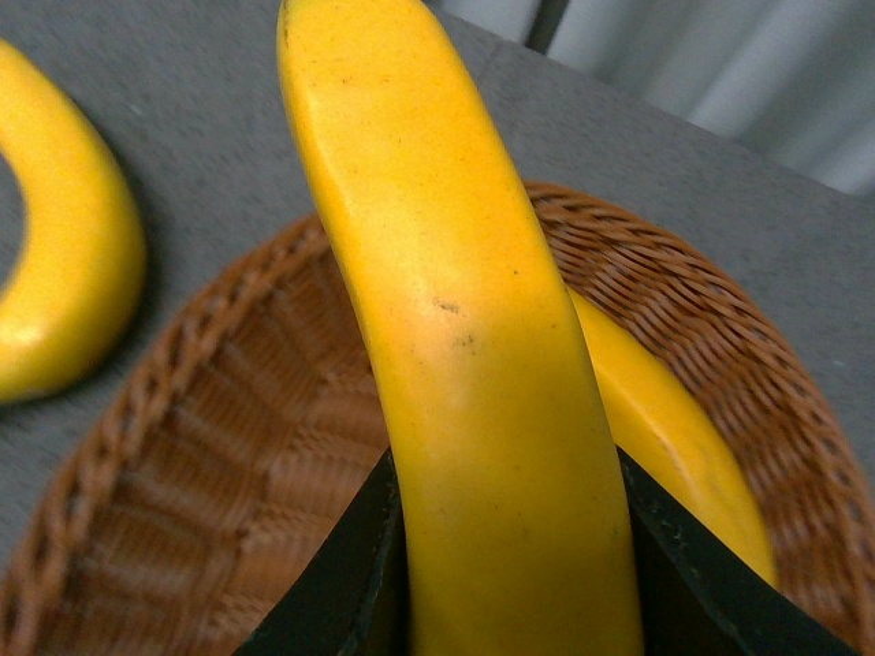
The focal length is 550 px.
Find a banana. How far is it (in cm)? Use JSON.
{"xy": [465, 356], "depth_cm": 7.3}
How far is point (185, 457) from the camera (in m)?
0.175
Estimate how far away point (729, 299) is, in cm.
22.6
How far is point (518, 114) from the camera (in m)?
0.357
